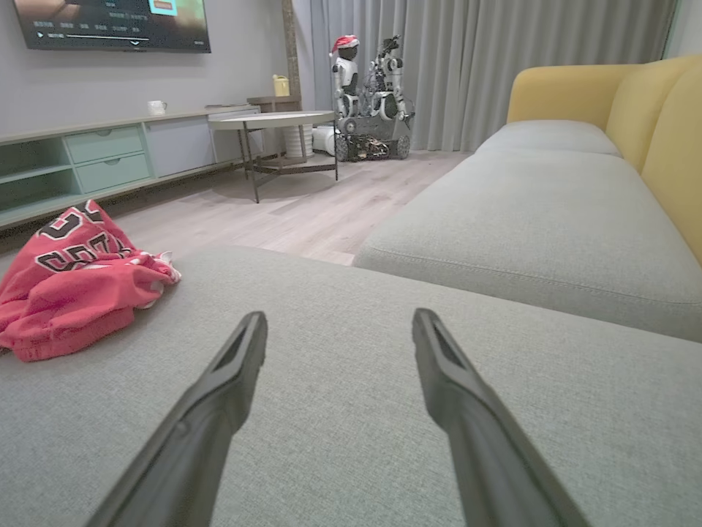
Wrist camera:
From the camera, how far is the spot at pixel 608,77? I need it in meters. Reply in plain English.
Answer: 2.24 metres from the camera.
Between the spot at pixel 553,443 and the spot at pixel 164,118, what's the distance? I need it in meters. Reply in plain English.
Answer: I get 2.52 metres.
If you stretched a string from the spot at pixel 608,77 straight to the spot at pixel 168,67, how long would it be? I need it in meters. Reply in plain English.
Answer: They're about 2.82 metres apart.
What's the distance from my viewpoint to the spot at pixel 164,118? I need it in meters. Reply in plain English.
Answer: Somewhere near 2.17 metres.
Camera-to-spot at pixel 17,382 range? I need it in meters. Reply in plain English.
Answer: 0.31 metres or so.
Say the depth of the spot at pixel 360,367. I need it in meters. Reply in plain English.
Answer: 0.30 metres from the camera.
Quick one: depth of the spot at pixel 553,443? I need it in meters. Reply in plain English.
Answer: It's roughly 0.23 metres from the lens.
